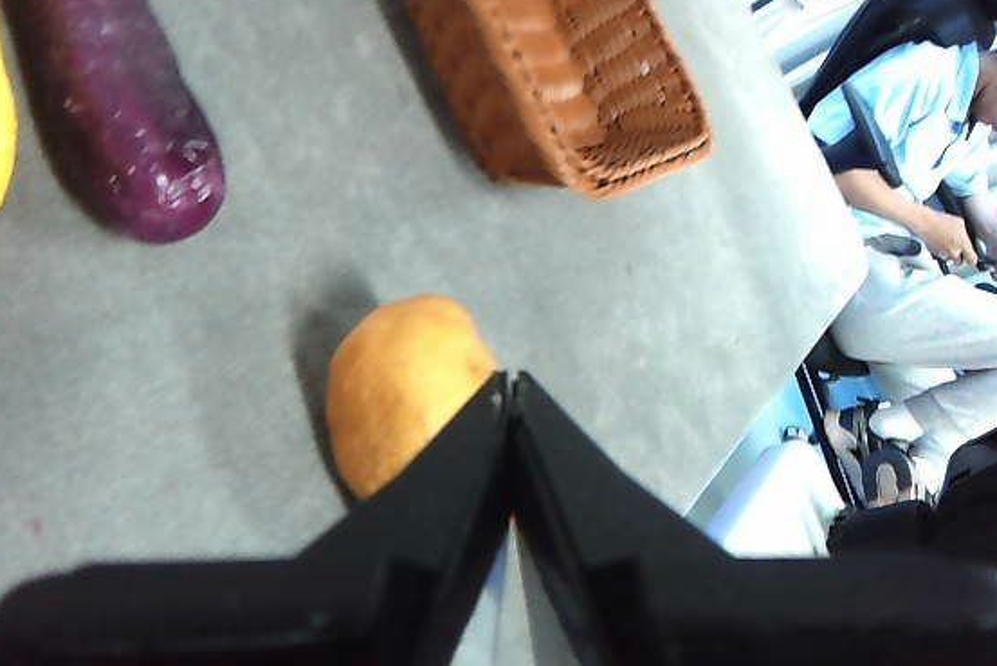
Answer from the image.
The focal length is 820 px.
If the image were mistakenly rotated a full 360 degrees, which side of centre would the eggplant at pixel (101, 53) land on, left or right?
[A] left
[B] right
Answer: [A]
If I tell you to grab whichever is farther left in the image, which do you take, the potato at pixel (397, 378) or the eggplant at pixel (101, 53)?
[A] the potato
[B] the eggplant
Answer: [B]
